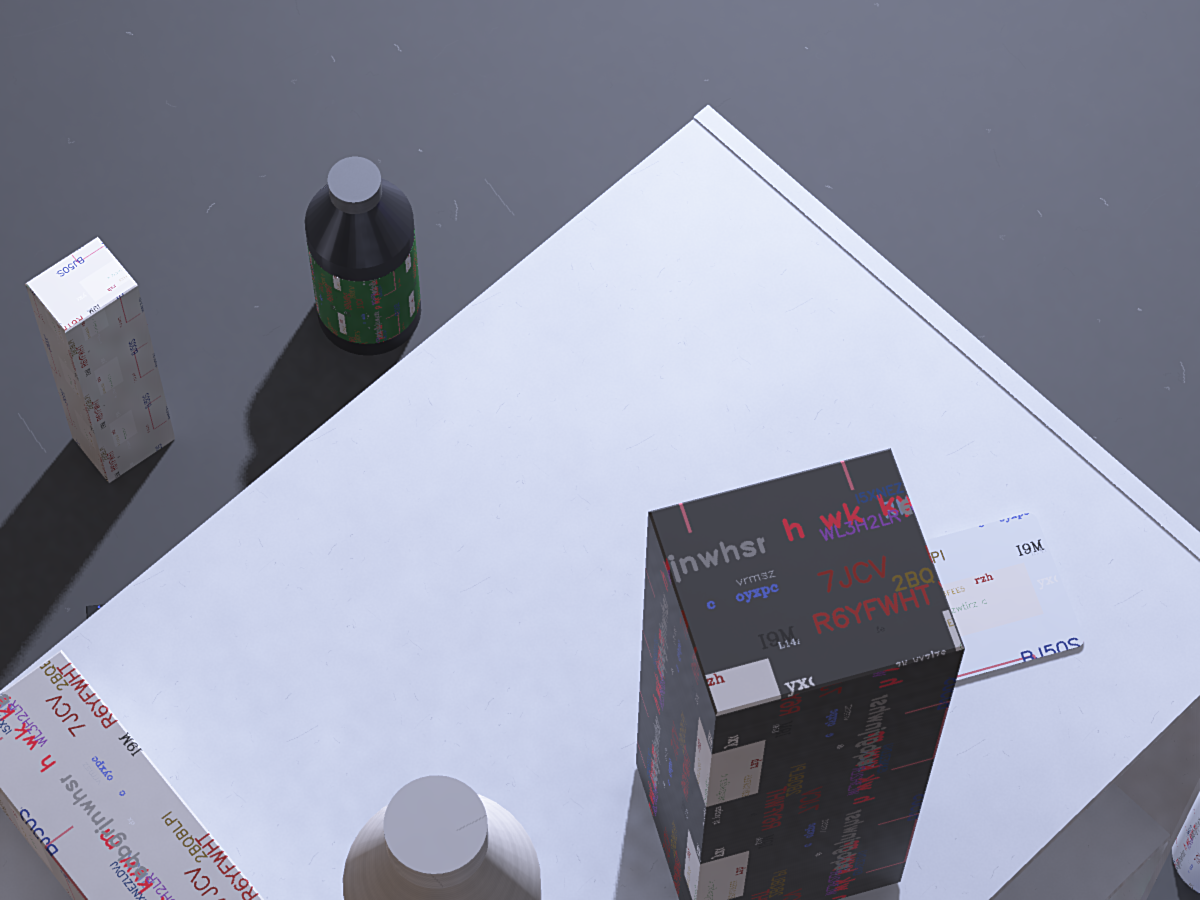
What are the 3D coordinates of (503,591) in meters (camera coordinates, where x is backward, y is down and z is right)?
(-1.146, 0.050, -0.034)

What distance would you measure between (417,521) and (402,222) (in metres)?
0.712

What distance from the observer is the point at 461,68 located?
2.032 meters

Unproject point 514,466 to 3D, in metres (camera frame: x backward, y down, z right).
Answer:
(-1.168, 0.006, -0.031)

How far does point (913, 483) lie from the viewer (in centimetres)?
116.6

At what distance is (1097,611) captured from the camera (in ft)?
3.753

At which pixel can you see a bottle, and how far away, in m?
[363, 259], 1.844 m

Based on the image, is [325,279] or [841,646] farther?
[325,279]

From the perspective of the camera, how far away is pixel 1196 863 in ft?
5.781

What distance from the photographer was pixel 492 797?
1111mm

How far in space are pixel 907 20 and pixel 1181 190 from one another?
0.206 meters

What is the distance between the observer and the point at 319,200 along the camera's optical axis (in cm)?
185.0

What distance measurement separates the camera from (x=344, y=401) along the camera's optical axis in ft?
6.321

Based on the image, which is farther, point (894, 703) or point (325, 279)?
point (325, 279)

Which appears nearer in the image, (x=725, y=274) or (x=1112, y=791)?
(x=725, y=274)

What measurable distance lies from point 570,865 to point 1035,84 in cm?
104.0

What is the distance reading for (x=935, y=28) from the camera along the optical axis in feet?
6.720

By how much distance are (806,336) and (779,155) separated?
826 millimetres
